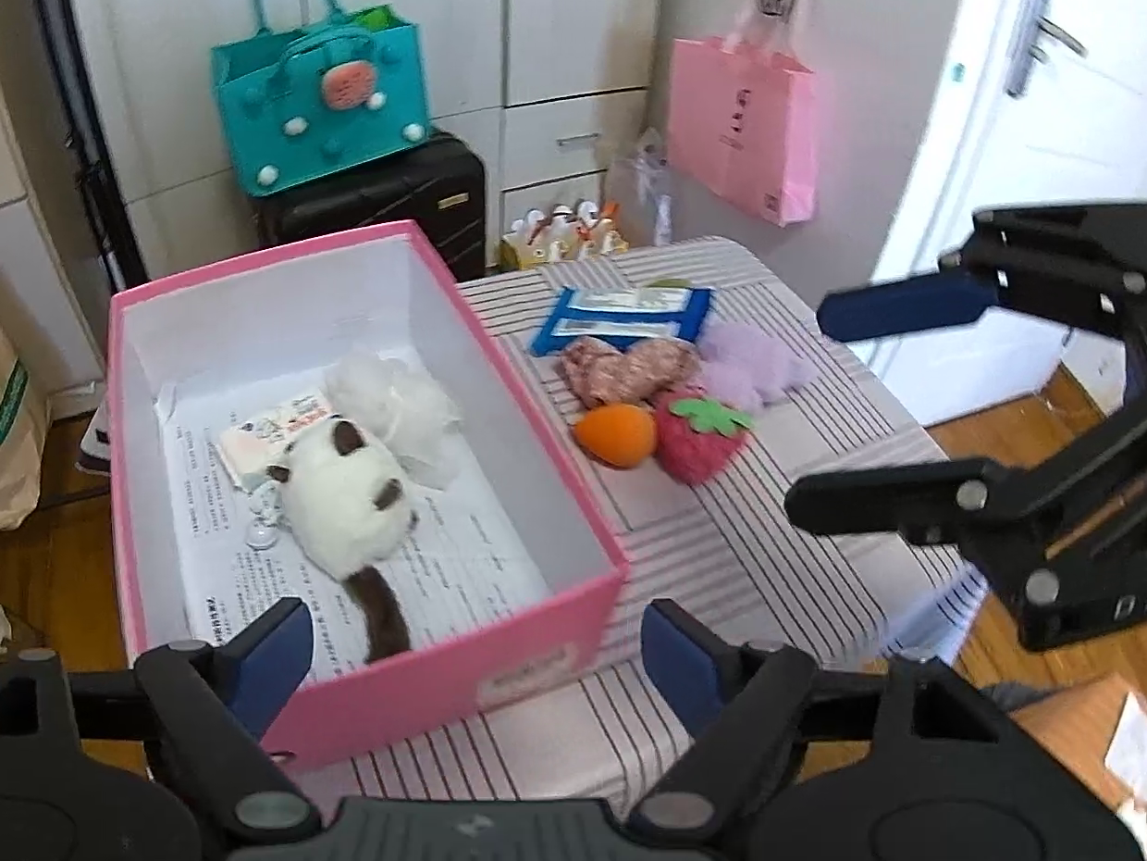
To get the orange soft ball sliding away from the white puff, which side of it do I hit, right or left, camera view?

left

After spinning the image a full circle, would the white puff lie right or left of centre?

left

